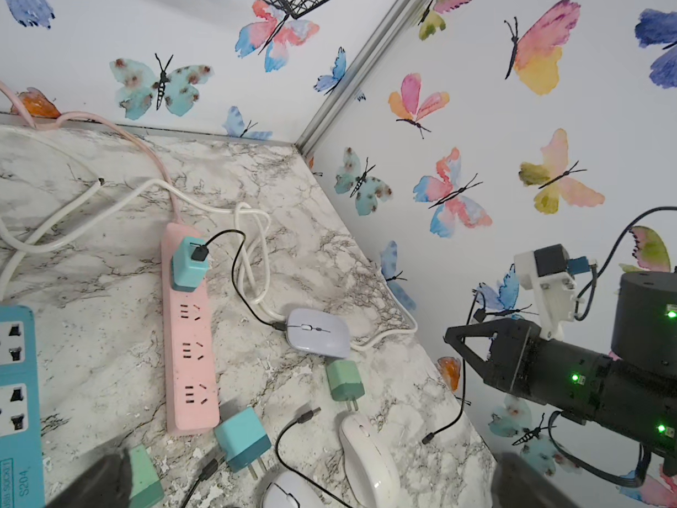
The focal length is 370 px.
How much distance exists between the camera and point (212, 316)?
17.43 inches

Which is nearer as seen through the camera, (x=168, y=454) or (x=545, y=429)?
(x=168, y=454)

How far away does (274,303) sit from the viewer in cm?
52.4

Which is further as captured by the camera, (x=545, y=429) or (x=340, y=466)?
(x=545, y=429)

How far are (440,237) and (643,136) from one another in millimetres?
318

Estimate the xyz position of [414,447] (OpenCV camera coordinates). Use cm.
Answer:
(10.9, 26.6, 55.5)

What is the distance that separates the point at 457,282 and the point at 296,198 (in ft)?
1.136

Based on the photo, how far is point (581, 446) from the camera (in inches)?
26.11

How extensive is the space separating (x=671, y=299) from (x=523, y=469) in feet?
0.767

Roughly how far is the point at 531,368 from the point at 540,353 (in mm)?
14

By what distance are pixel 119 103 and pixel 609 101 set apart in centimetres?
70.6

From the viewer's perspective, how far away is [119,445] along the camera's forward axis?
1.009 ft

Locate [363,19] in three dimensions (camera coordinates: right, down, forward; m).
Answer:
(0.043, -0.401, 0.690)

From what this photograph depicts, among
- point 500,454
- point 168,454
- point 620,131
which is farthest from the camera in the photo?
point 500,454

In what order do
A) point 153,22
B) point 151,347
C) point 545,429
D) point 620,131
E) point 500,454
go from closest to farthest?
point 151,347 < point 153,22 < point 620,131 < point 545,429 < point 500,454

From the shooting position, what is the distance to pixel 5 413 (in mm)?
245

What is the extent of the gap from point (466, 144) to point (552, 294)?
0.397 metres

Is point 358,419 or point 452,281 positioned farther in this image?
point 452,281

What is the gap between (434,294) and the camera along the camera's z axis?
769mm

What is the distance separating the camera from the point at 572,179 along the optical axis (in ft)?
2.024

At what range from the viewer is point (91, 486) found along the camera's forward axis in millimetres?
73

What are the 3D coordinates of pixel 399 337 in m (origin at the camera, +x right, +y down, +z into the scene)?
(0.107, 0.141, 0.684)

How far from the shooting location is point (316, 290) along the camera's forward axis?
0.602 m
